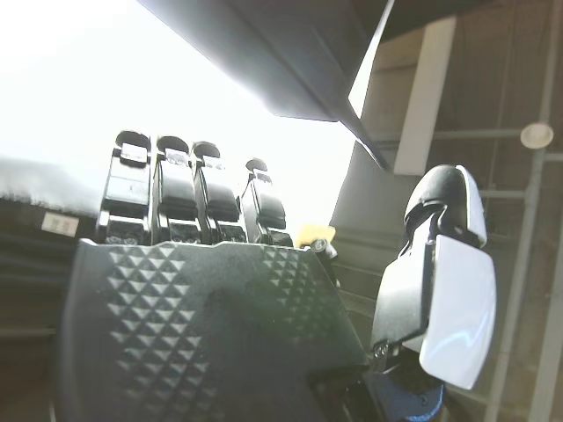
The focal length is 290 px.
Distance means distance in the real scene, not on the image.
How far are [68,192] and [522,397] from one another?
2.722m

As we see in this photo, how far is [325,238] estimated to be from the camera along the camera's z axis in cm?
41.1

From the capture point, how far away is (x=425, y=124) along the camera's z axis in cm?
210.4

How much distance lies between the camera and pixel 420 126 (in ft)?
6.966

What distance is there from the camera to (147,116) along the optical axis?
1.224 feet

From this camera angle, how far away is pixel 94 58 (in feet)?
1.013

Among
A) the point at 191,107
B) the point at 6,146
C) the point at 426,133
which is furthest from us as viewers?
the point at 426,133

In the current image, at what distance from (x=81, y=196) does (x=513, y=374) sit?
8.718ft

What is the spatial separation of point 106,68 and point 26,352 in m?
0.427

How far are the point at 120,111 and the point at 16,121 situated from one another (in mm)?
102

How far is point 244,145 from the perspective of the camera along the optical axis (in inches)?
19.80

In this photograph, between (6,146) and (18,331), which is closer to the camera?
(6,146)

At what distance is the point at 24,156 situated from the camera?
29.5 centimetres

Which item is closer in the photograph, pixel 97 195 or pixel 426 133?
pixel 97 195

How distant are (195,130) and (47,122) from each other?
177 mm

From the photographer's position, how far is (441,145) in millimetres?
2411

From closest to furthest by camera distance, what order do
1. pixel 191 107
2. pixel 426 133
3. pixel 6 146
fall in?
1. pixel 6 146
2. pixel 191 107
3. pixel 426 133

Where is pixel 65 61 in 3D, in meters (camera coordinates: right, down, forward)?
(-0.232, -0.176, 0.291)

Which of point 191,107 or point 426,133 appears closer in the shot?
point 191,107

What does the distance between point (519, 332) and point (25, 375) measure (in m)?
2.609

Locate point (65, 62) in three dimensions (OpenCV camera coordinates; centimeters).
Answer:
(-23.2, -17.4, 29.1)

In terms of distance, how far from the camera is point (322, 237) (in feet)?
1.339

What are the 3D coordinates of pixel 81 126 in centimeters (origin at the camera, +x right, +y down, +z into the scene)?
(-23.6, -12.0, 32.4)
